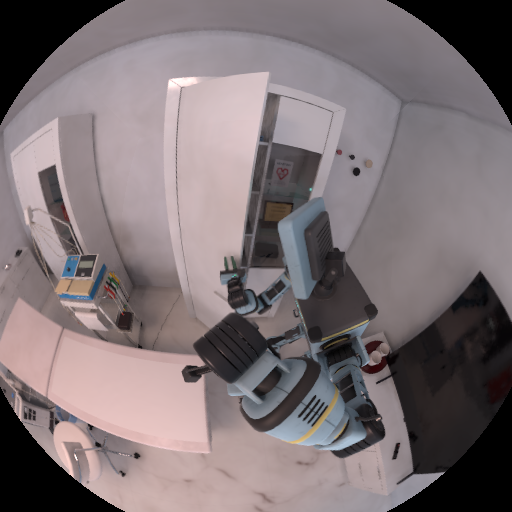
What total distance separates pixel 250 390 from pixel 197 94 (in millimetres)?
921

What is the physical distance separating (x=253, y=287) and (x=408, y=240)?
4.671 ft

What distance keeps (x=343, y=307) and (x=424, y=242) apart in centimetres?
113.6

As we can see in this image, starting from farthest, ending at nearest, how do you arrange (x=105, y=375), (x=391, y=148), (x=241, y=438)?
1. (x=391, y=148)
2. (x=241, y=438)
3. (x=105, y=375)

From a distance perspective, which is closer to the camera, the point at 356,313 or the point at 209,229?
the point at 356,313

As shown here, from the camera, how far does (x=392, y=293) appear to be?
1.208 meters

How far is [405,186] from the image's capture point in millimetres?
1026

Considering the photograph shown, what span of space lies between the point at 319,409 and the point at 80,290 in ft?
4.159

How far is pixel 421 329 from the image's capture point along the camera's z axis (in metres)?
0.831

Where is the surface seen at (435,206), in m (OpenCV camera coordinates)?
(1.352, -0.373, 0.759)

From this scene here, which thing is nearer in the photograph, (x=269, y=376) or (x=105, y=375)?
(x=269, y=376)

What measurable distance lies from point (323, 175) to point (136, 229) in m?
1.614

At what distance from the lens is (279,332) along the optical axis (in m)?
1.718

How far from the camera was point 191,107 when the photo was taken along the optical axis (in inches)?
20.58

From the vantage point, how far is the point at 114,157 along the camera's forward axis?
0.893 metres

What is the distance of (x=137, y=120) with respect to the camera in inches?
30.26

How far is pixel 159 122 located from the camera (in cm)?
83.3

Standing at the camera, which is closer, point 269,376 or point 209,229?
point 269,376

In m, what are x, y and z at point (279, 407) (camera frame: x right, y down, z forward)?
(0.024, 0.152, 0.126)

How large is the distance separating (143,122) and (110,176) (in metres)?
0.538

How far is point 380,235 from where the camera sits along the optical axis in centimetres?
138.7

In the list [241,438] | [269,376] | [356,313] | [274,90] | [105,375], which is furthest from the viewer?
[241,438]

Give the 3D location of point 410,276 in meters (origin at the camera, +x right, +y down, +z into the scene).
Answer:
(1.282, 0.170, 1.027)
